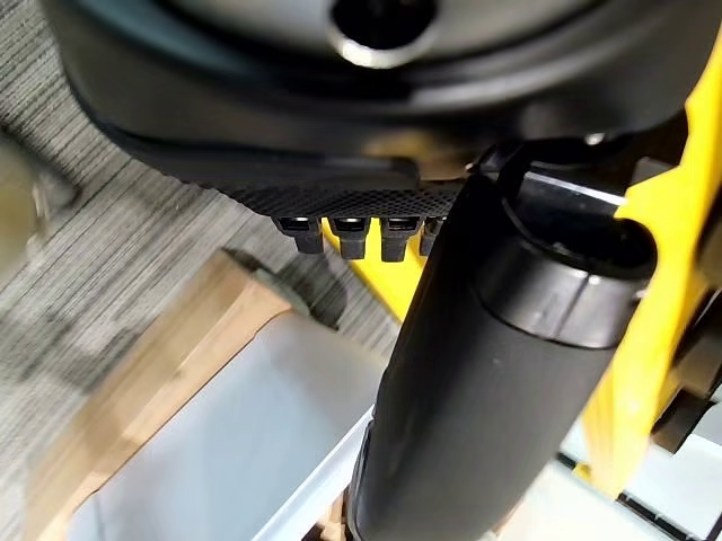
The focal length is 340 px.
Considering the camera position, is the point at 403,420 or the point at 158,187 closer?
the point at 403,420

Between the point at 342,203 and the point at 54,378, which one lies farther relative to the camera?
the point at 54,378

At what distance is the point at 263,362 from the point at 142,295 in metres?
0.299

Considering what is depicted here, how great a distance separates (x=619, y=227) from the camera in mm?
62

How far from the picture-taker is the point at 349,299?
86.7 cm

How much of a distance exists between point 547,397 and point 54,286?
2.267 feet

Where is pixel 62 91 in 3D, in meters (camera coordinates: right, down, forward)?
(-0.421, -0.256, 0.445)

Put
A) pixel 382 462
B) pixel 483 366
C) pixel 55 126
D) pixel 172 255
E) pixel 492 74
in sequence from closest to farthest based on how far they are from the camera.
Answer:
pixel 492 74 < pixel 483 366 < pixel 382 462 < pixel 55 126 < pixel 172 255

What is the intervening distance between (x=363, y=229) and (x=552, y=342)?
0.347 feet

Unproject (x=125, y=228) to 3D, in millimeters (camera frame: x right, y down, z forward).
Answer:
(-398, -87, 537)

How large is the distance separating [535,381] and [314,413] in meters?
0.306

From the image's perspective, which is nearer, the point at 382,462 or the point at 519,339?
the point at 519,339

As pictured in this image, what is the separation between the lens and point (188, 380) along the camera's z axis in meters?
0.479

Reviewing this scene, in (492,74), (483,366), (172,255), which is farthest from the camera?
(172,255)

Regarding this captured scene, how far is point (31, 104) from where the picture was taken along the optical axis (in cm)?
43.1

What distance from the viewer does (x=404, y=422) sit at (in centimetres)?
8.4

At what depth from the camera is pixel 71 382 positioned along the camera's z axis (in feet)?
1.857

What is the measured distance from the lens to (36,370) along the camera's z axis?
0.536m

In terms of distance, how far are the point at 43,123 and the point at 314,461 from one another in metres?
0.556

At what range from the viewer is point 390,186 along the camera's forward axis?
64mm

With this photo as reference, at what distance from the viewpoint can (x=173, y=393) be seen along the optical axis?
473mm

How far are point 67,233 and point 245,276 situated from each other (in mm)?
267

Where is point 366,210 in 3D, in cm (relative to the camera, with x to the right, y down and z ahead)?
(-0.4, -2.2, 10.2)
